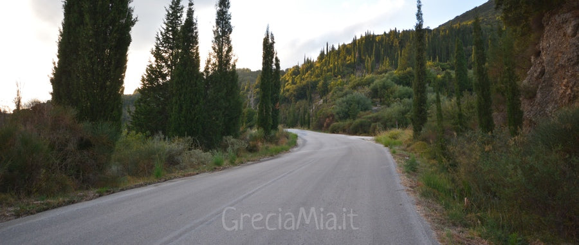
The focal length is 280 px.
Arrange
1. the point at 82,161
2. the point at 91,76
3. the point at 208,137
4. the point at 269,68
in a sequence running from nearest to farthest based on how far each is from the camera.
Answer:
the point at 82,161 → the point at 91,76 → the point at 208,137 → the point at 269,68

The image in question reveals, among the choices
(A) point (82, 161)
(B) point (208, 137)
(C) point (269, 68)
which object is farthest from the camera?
(C) point (269, 68)

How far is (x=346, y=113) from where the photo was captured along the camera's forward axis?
177 ft

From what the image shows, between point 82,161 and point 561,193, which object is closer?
point 561,193

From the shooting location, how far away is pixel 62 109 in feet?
26.4

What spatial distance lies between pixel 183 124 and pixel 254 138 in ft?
26.7

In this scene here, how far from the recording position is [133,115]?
19.4 m

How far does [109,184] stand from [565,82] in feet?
48.7

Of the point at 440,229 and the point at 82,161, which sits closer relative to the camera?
the point at 440,229

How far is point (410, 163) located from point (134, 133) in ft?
40.6

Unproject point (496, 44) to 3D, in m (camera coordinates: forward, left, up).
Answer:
(21.77, -15.97, 6.03)

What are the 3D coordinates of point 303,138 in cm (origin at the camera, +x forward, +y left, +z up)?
(3825, -196, -214)

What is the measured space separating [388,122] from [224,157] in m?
30.4

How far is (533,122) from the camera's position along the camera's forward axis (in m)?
10.7

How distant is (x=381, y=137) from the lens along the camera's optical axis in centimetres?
2841

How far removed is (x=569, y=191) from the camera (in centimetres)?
386

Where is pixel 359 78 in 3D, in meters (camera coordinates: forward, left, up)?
(79.62, -19.90, 12.45)

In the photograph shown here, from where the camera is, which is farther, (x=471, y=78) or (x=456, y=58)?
(x=471, y=78)

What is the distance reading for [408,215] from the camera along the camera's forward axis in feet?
16.8

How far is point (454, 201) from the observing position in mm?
6191

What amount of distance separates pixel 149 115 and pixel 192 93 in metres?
5.25

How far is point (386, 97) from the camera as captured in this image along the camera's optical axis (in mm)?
57344

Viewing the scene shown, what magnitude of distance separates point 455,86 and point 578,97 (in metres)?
6.90
